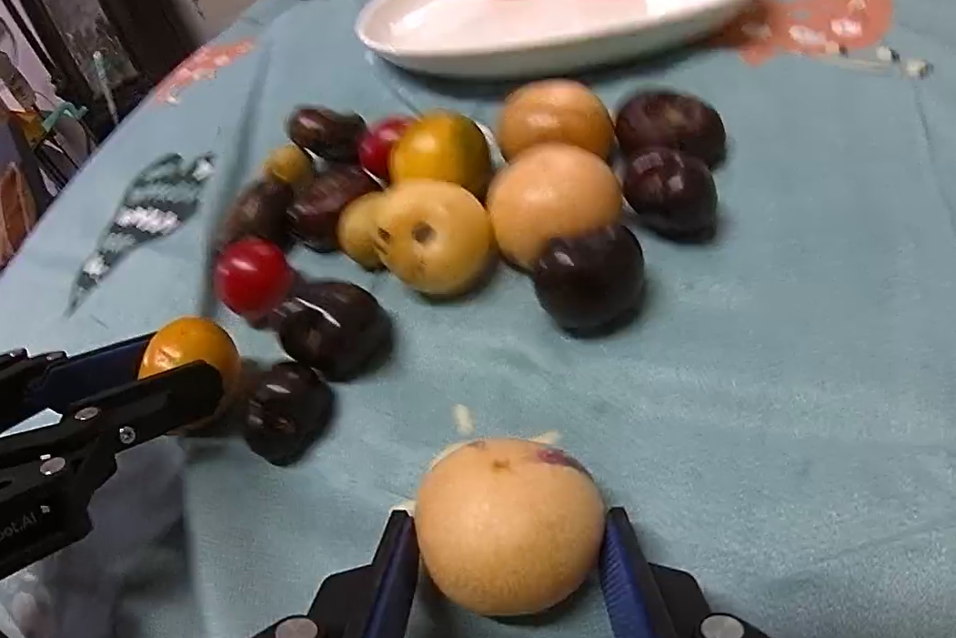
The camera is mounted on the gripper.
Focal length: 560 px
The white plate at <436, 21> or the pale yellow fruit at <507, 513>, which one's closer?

Of the pale yellow fruit at <507, 513> and the white plate at <436, 21>, the one in front from the camera's view is the pale yellow fruit.

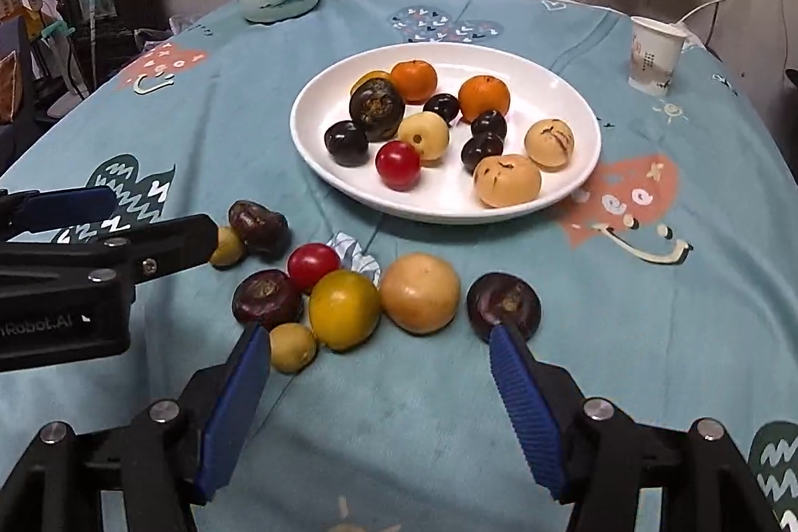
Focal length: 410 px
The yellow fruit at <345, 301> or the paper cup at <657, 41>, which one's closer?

Of the paper cup at <657, 41> and the yellow fruit at <345, 301>, the one in front from the camera's view is the yellow fruit.

